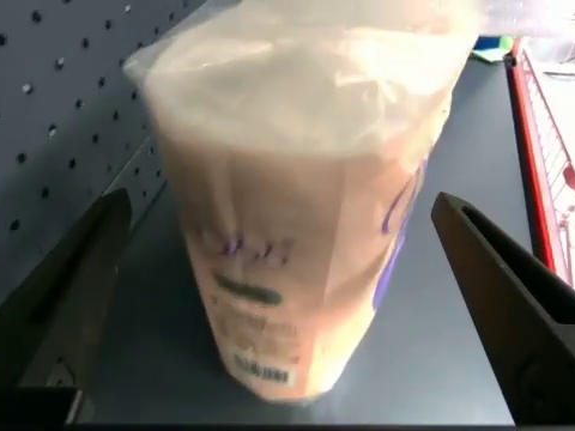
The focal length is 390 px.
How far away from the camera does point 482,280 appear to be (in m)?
0.10

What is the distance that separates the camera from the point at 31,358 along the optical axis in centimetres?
6.5

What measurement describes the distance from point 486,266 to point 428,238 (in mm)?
165

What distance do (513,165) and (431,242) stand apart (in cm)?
9.9

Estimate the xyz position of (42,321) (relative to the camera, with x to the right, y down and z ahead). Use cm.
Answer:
(-5.0, 2.2, 7.6)

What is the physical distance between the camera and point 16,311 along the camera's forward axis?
7.5 cm

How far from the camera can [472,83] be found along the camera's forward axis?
14.77 inches

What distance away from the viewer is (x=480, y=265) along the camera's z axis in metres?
0.11

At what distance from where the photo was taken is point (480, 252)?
106 mm

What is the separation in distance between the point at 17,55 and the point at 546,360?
20.7cm

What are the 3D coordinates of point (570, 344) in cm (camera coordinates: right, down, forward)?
(5.2, 2.4, 7.7)

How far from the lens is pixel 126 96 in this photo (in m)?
0.23

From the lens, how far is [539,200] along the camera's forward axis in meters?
0.28

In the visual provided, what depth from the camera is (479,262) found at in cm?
10.6

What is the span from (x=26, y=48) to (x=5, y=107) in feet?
0.09

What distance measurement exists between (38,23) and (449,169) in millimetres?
271

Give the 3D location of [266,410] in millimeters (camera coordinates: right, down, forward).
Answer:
(-11, 100, 199)
